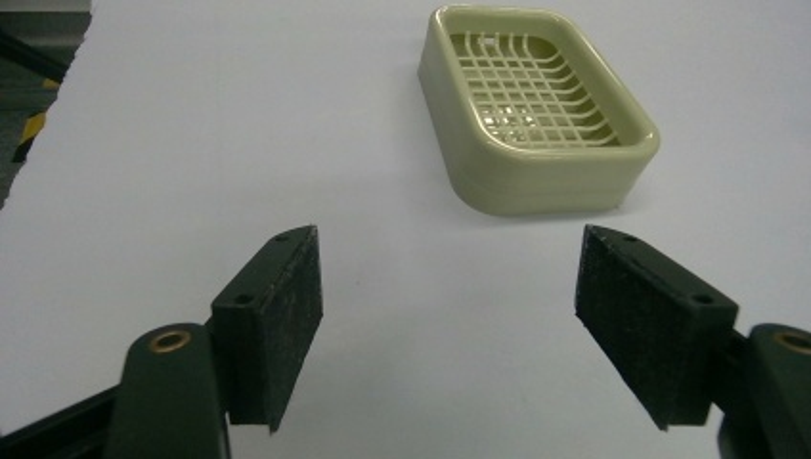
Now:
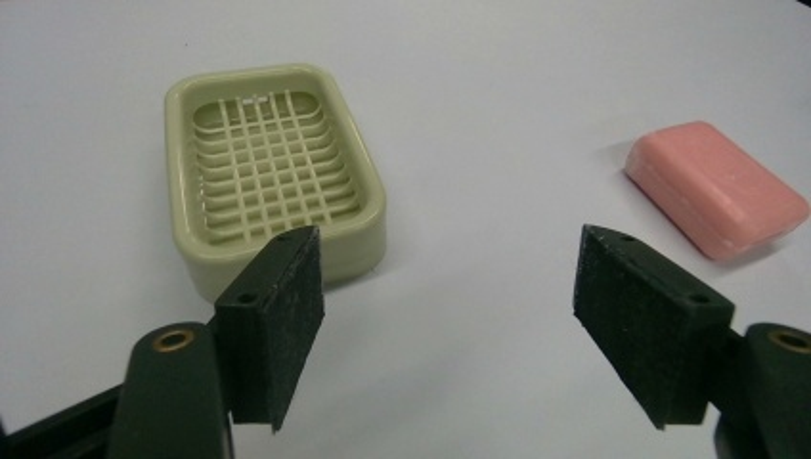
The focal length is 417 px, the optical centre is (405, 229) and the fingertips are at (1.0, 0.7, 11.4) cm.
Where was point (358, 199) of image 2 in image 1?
[617, 136]
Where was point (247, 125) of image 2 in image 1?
[491, 59]
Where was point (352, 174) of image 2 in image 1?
[610, 113]
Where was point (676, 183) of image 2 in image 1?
out of view
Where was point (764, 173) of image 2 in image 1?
out of view
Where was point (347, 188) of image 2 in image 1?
[600, 126]
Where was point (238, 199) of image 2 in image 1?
[500, 118]
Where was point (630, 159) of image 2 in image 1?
out of view
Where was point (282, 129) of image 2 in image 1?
[523, 67]
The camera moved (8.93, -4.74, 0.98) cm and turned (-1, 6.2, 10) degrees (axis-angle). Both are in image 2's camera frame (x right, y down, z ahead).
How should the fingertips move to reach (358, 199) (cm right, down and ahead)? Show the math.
Same point in image 1: (617, 136)
Lens distortion: small
Corrected for the turn = (617, 136) rotated by (1, -6.2, -10) degrees = (545, 102)
Shift in x = 545 - 358 = 187 px
Pixels from centre = 545 - 405 = 140 px
Depth = (focal length × move right - pixels from centre × move ahead) / shift = (417 × 8.93 - 140 × 0.98) / 187 = (3723.81 - 137.2) / 187 = 3586.61 / 187 = 19.2 cm
Right of the camera = (x - centre x) × depth / focal length = (358 - 405) × 19.2 / 417 = -2.2 cm
Down from the camera = (y - centre y) × depth / focal length = (199 - 229) × 19.2 / 417 = -1.4 cm
Offset = (right, down, depth) - fingertips = (-2.2, -1.4, 19.2) - (1.0, 0.7, 11.4) = (-3.2, -2.1, 7.8) cm
Would closing now pinch that exact spot? no
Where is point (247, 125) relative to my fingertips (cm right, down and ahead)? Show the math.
Same point in image 1: (491, 59)
Lens distortion: small
Corrected for the turn = (491, 59) rotated by (1, -6.2, -10) degrees = (414, 44)
Shift in x = 414 - 247 = 167 px
Pixels from centre = 414 - 405 = 9 px
Depth = (focal length × move right - pixels from centre × move ahead) / shift = (417 × 8.93 - 9 × 0.98) / 167 = (3723.81 - 8.82) / 167 = 3714.99 / 167 = 22.2 cm
Right of the camera = (x - centre x) × depth / focal length = (247 - 405) × 22.2 / 417 = -8.4 cm
Down from the camera = (y - centre y) × depth / focal length = (125 - 229) × 22.2 / 417 = -5.5 cm
Offset = (right, down, depth) - fingertips = (-8.4, -5.5, 22.2) - (1.0, 0.7, 11.4) = (-9.4, -6.2, 10.8) cm
Would closing now pinch that exact spot? no
